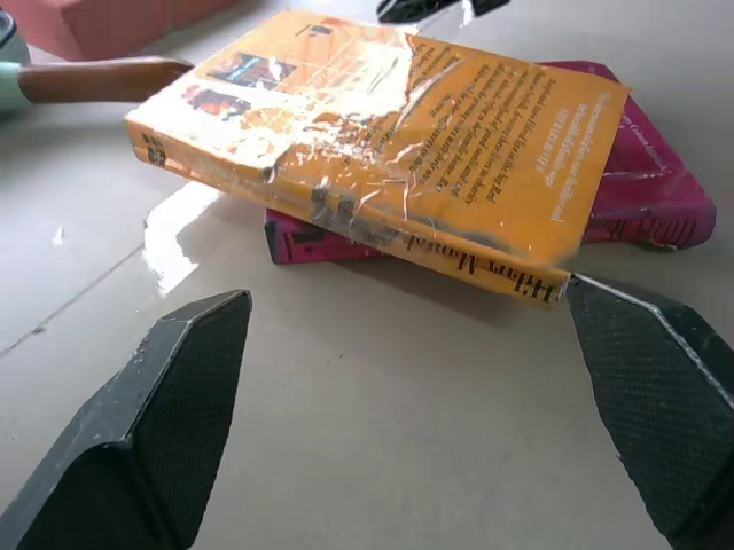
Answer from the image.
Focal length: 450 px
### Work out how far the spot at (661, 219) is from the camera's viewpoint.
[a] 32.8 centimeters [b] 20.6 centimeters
[b]

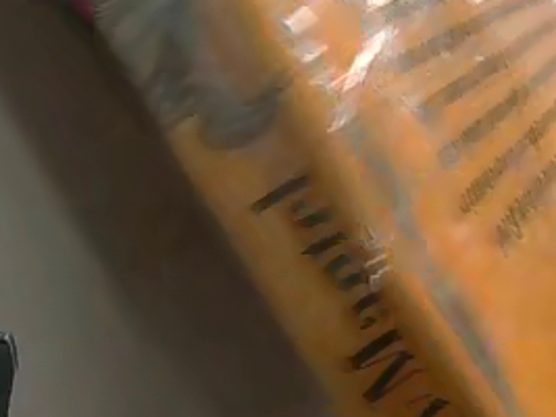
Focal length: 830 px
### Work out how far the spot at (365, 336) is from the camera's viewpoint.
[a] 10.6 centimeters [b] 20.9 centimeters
[a]

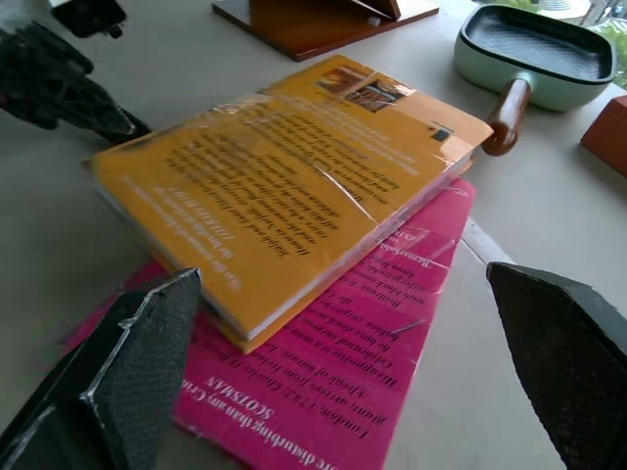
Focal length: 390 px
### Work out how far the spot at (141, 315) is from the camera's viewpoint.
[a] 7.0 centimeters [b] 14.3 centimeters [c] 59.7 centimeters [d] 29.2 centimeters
[a]

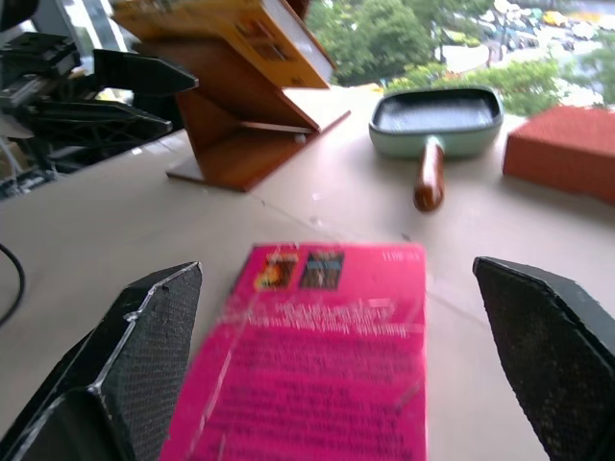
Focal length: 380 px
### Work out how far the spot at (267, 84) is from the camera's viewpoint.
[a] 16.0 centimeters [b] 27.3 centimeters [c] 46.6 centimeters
[c]

